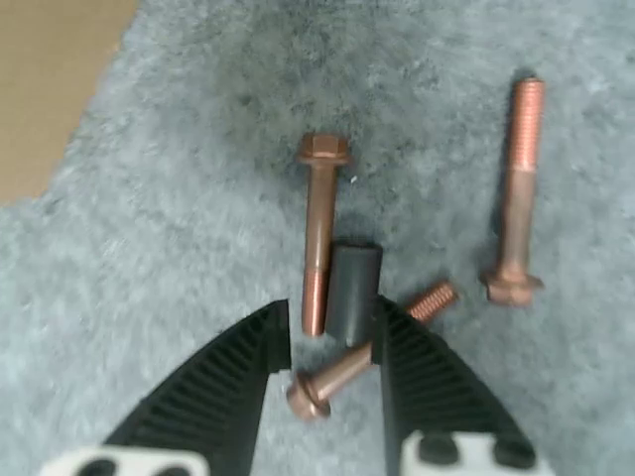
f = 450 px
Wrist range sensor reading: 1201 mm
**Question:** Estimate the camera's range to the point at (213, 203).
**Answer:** Around 169 mm.

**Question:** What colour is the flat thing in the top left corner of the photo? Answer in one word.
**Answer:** Brown

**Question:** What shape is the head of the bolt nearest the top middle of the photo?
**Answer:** Its head is hexagonal.

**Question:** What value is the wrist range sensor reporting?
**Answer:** The wrist range sensor is reporting 1201 mm.

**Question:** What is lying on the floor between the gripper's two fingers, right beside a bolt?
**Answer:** a dark cylinder

